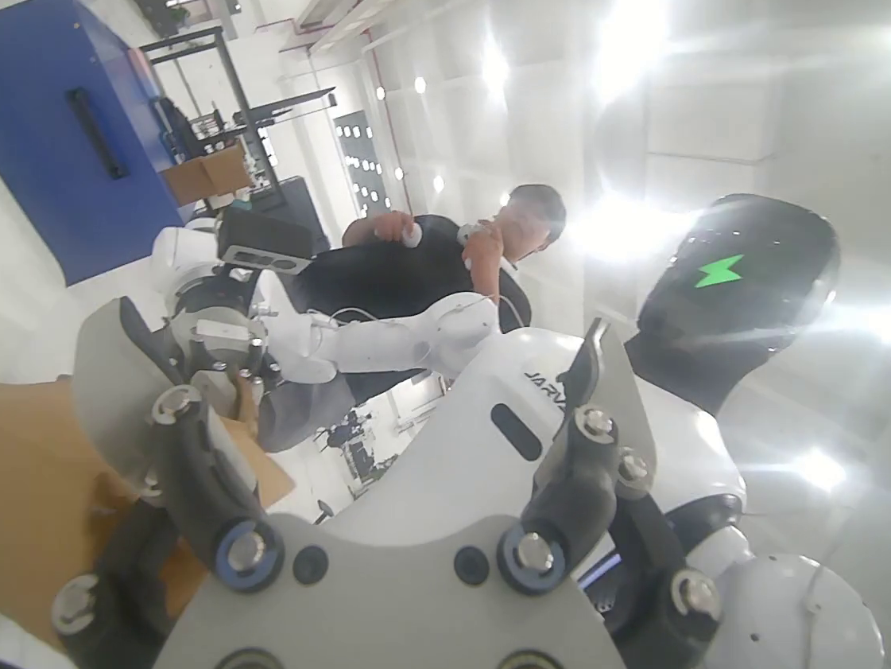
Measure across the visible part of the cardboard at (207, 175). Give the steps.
Physical span ≈ 8.5 cm
Endpoints: (201, 156), (214, 196)
Apparent span = √((214 - 201)² + (196 - 156)²) = 42 px
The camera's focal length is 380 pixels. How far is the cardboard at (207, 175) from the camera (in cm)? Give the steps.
Depth = focal length × physical span / apparent span = 380 × 8.5 / 42 = 76.9 cm
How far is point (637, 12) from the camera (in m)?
3.728
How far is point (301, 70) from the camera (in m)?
7.130
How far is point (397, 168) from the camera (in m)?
7.930
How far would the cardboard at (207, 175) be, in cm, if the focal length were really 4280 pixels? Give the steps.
Depth = focal length × physical span / apparent span = 4280 × 8.5 / 42 = 866.2 cm
